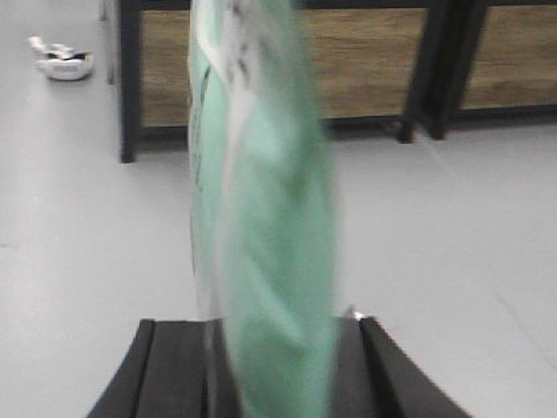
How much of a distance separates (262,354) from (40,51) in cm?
293.0

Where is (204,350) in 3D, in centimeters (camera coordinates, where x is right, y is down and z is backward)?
(-1.2, 2.3, -10.8)

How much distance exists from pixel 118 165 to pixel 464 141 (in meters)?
1.27

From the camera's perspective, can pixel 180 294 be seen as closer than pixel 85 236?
Yes

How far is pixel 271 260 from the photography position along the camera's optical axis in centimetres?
7.5

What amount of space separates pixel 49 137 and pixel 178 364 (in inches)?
89.90

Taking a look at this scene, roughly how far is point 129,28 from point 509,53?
1316 millimetres

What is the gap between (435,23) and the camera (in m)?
2.17

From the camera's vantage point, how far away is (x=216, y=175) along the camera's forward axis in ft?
0.32

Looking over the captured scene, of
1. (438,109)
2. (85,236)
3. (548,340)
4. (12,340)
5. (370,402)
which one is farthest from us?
(438,109)

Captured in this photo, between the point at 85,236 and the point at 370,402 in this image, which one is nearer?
the point at 370,402

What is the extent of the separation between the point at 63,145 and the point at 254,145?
2263mm

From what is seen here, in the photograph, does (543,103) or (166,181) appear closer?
(166,181)

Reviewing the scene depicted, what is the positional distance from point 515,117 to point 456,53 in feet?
1.78

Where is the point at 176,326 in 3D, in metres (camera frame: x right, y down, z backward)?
(-0.018, 0.021, -0.118)

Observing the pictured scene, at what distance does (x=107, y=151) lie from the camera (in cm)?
220.5

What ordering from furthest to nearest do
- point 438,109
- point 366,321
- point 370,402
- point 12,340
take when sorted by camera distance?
1. point 438,109
2. point 12,340
3. point 366,321
4. point 370,402

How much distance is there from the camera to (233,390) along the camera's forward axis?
3.29 inches

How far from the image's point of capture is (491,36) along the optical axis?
2.26 m

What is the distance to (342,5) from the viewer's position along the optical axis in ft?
6.67

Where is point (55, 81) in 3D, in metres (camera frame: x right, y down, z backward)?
(-0.891, -0.507, -2.582)

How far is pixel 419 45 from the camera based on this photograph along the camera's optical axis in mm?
2206

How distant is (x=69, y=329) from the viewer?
1549 mm
